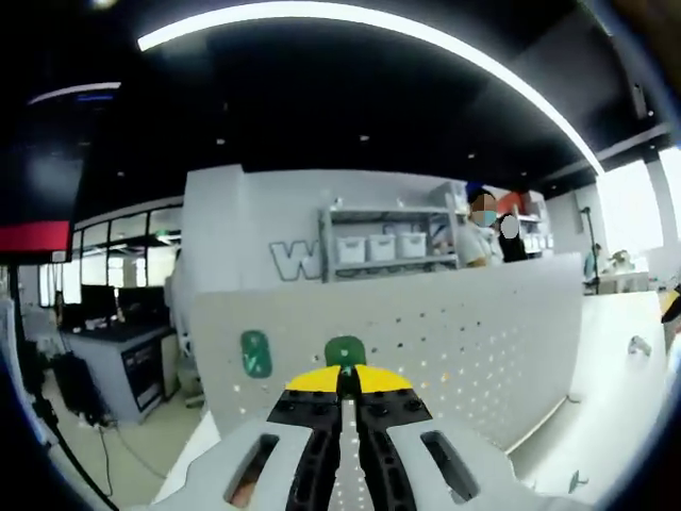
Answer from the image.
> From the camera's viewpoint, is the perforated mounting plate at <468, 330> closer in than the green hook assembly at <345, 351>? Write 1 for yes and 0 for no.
0
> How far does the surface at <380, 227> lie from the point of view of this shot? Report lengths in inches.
roughly 110.5 inches
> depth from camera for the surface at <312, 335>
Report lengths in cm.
roughly 18.2 centimeters
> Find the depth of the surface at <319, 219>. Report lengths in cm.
roughly 270.7 centimeters
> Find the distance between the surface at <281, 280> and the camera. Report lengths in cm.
roughly 253.7 centimeters
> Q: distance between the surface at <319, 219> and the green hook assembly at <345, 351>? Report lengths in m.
roughly 2.656 meters
